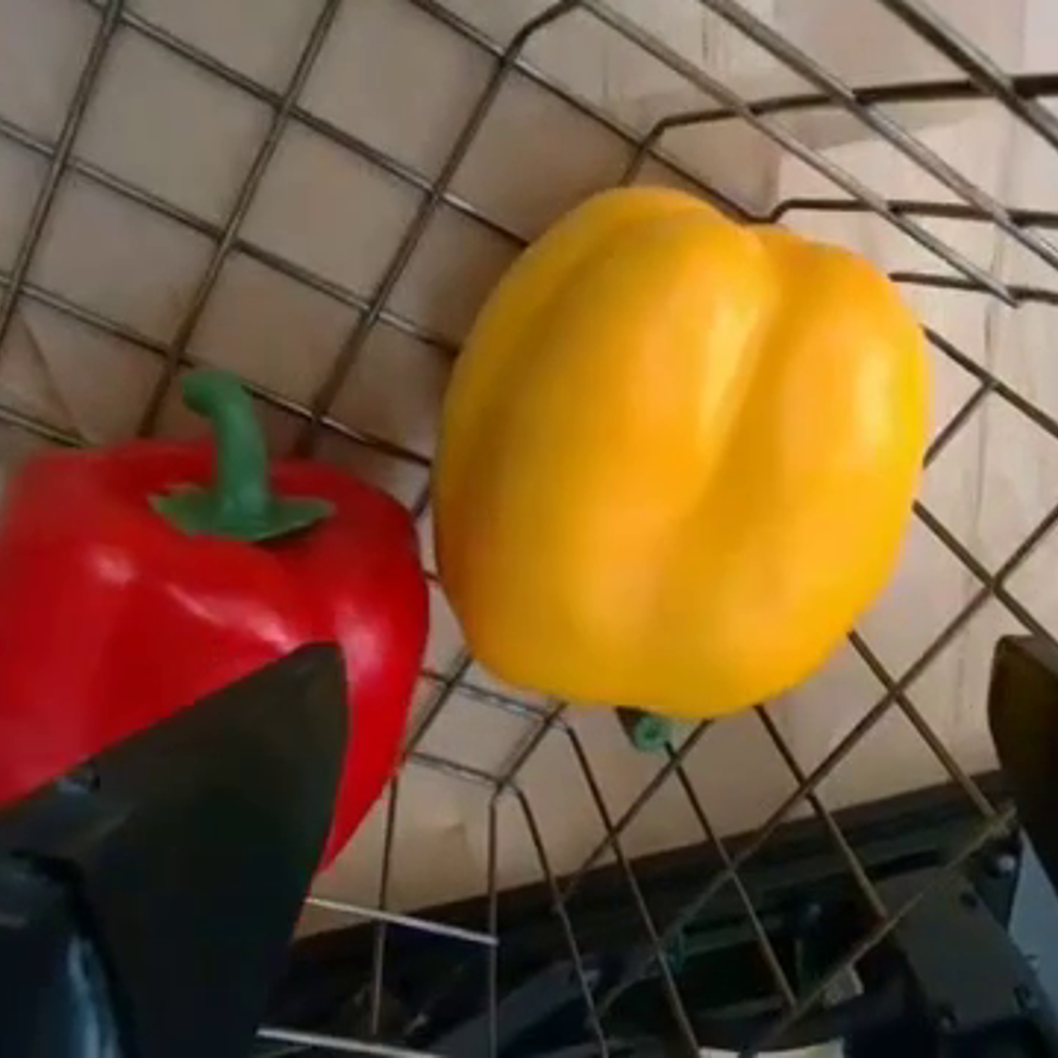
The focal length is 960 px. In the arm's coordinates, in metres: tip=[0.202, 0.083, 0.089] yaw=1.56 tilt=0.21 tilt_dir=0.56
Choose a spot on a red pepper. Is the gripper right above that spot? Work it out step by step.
Red pepper: at (174, 624)
Where the gripper would land: (622, 551)
Gap right in the image ≈ -0.062 m
Gap up in the image ≈ -0.005 m
Image right, in the arm's axes = (cos(yaw), sin(yaw)) = (cos(1.56), sin(1.56)) = (0.011, 1.000)
Image up, in the arm's axes = (-sin(yaw), cos(yaw)) = (-1.000, 0.011)
Move = gap right × image right + gap up × image up = -0.062 × (0.011, 1.000) + (-0.005) × (-1.000, 0.011) = (0.004, -0.062) m
Goal = tip + move = (0.202, 0.083) + (0.004, -0.062) = (0.206, 0.021) m
Distance to move = √(0.004² + (-0.062)²) = 0.062 m
Lined up (within 0.02 m)? 0.062 ≥ 0.02, so no
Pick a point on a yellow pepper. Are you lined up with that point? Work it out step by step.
Yellow pepper: at (680, 451)
Where the gripper would land: (622, 551)
Gap right in the image ≈ 0.008 m
Gap up in the image ≈ 0.014 m
Image right, in the arm's axes = (cos(yaw), sin(yaw)) = (cos(1.56), sin(1.56)) = (0.011, 1.000)
Image up, in the arm's axes = (-sin(yaw), cos(yaw)) = (-1.000, 0.011)
Move = gap right × image right + gap up × image up = 0.008 × (0.011, 1.000) + 0.014 × (-1.000, 0.011) = (-0.014, 0.008) m
Goal = tip + move = (0.202, 0.083) + (-0.014, 0.008) = (0.188, 0.091) m
Distance to move = √((-0.014)² + 0.008²) = 0.016 m
Lined up (within 0.02 m)? 0.016 < 0.02, so yes
